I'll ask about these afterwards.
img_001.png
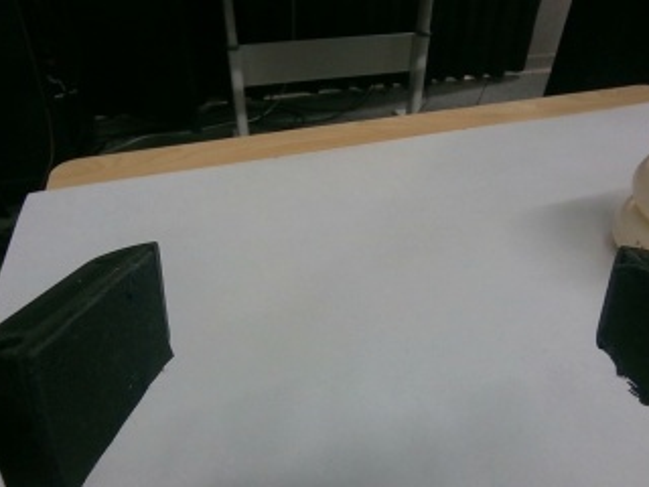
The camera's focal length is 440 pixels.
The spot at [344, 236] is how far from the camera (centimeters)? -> 30.9 cm
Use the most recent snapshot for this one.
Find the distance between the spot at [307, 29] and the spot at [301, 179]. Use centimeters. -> 173.0 cm
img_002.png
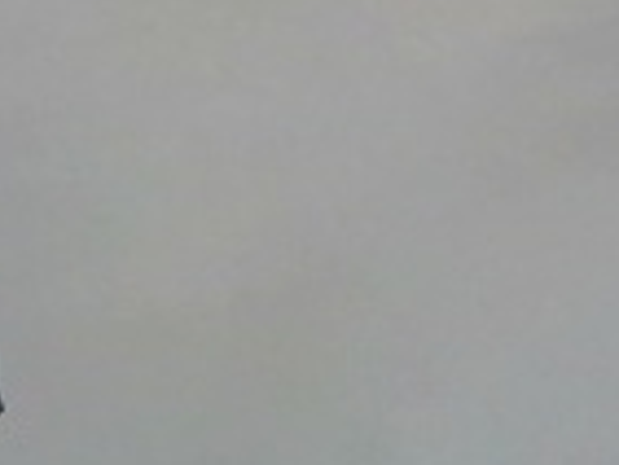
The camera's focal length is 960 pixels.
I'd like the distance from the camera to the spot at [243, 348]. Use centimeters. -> 23.7 cm
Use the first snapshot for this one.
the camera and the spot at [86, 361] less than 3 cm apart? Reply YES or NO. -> NO
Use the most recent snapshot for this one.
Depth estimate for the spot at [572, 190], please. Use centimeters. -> 28.1 cm
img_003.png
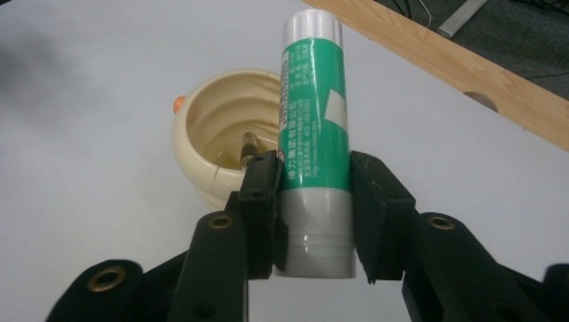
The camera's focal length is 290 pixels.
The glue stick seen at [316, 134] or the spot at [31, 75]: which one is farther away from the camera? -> the spot at [31, 75]
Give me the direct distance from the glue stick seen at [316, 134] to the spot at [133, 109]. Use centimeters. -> 28.1 cm
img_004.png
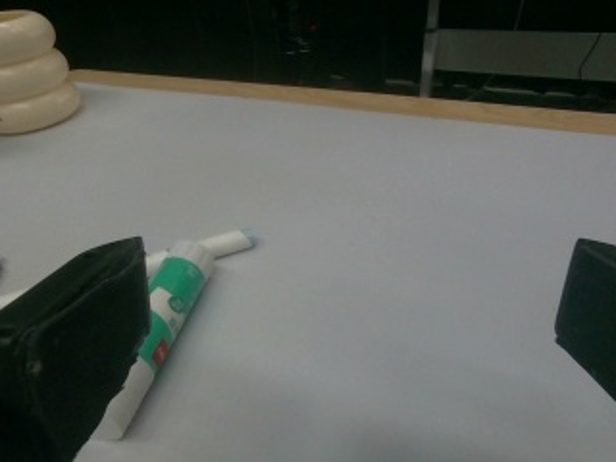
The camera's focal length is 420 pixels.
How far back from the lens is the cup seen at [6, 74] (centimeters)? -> 38.7 cm
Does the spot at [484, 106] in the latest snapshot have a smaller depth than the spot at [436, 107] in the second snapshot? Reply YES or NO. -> NO
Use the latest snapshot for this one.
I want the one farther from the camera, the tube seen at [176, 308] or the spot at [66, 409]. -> the tube seen at [176, 308]
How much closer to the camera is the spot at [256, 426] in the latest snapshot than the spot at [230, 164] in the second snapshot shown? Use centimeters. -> 12.6 cm
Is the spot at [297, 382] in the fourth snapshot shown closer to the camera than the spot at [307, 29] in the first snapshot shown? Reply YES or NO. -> YES
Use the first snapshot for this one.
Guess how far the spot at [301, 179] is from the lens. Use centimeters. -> 37.0 cm
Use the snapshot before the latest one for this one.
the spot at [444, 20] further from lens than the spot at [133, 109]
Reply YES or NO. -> YES
